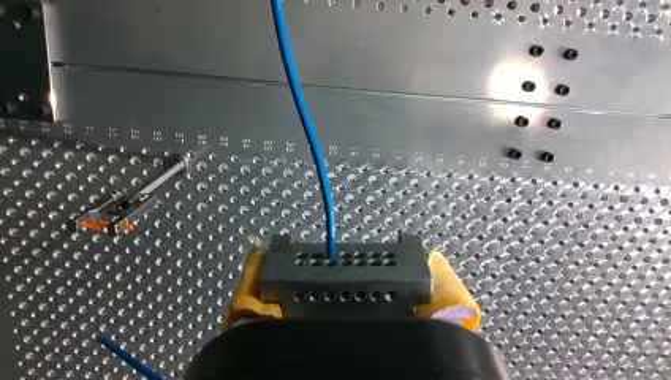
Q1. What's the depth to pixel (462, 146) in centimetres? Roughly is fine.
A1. 44 cm

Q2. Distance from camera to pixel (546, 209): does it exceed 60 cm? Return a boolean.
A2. False

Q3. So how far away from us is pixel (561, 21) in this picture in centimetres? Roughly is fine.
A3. 40 cm

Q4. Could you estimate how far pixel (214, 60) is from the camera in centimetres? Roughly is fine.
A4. 41 cm

